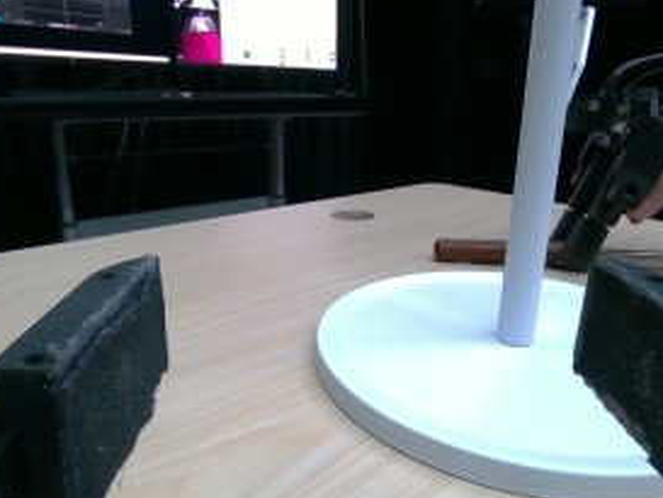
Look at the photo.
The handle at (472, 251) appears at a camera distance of 429mm.
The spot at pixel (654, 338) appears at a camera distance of 82mm.
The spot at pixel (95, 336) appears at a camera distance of 73mm.
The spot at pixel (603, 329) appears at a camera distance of 94mm.
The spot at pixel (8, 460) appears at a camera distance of 63mm.
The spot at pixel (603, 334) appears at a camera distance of 94mm.
